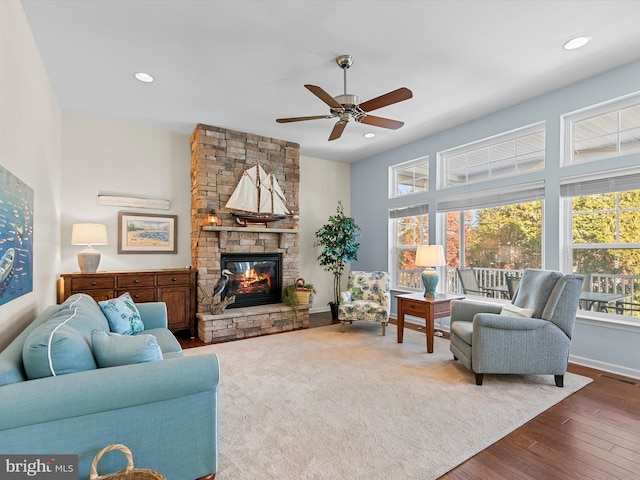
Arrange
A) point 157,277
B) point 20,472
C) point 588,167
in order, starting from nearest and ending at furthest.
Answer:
point 20,472 < point 588,167 < point 157,277

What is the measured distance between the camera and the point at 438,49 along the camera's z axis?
2.90m

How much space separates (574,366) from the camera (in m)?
3.46

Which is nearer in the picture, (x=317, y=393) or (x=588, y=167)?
(x=317, y=393)

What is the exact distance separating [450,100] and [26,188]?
4.23 meters

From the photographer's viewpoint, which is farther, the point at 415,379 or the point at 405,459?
the point at 415,379

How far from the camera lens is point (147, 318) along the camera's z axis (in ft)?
10.4

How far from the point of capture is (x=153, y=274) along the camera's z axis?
4312mm

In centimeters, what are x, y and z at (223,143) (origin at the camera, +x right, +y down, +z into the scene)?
(-143, -143, 484)

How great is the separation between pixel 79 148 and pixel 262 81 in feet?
9.16

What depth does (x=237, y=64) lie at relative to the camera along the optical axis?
3.12 metres

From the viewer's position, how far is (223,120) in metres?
4.52

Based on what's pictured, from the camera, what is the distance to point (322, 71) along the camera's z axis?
127 inches

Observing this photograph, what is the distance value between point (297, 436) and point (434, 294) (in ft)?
8.72

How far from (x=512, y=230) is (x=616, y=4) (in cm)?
253

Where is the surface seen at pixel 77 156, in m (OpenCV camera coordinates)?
(-3.22, -1.11, 4.33)

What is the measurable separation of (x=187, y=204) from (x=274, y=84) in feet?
8.08

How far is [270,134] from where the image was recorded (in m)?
5.12

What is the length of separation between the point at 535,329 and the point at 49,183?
16.5ft

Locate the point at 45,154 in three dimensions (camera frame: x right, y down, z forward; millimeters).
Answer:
(-2719, -847, 3232)

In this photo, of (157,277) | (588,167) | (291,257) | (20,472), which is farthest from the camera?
(291,257)

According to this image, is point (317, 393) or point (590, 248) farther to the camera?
point (590, 248)

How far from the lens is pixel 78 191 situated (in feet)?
14.2
